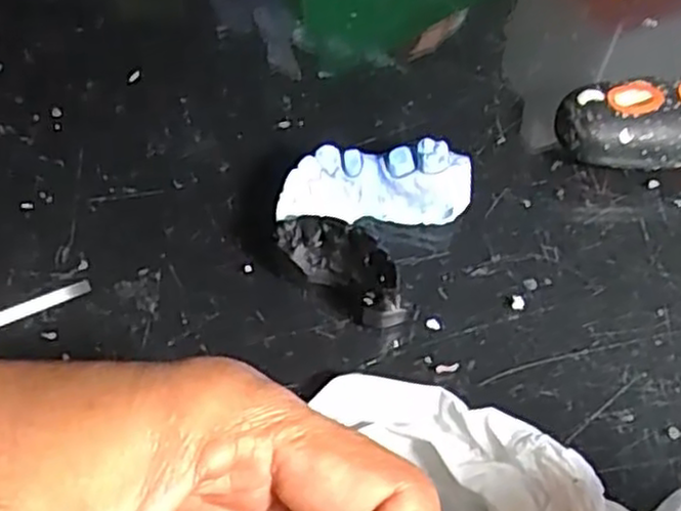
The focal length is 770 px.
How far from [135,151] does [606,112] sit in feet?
0.520

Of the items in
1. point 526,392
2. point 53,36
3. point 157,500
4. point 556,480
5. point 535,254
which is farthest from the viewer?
point 53,36

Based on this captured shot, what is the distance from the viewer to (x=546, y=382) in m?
0.231

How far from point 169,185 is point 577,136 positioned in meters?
0.137

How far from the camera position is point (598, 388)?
229 mm

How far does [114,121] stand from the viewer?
0.907 ft

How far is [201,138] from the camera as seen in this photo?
0.270 meters

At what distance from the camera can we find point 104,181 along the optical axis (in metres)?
0.262

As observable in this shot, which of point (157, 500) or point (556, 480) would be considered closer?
point (157, 500)

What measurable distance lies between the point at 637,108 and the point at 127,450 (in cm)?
19.1

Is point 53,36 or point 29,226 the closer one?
point 29,226

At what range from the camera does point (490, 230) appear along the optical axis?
257mm

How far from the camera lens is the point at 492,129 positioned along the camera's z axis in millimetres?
277

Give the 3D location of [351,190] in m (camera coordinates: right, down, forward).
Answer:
(0.004, -0.021, 0.250)

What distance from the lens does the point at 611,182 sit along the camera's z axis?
268 millimetres

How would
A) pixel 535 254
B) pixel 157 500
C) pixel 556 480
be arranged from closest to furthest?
1. pixel 157 500
2. pixel 556 480
3. pixel 535 254

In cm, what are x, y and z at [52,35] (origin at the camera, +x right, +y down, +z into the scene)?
(-11.2, -8.6, 30.0)

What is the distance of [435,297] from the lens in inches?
9.61

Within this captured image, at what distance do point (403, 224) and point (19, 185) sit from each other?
0.131 metres

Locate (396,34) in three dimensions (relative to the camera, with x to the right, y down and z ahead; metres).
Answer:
(0.029, -0.115, 0.403)

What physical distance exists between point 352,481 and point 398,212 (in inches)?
4.77

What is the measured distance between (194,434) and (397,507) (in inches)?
1.64

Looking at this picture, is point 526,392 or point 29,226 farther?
point 29,226
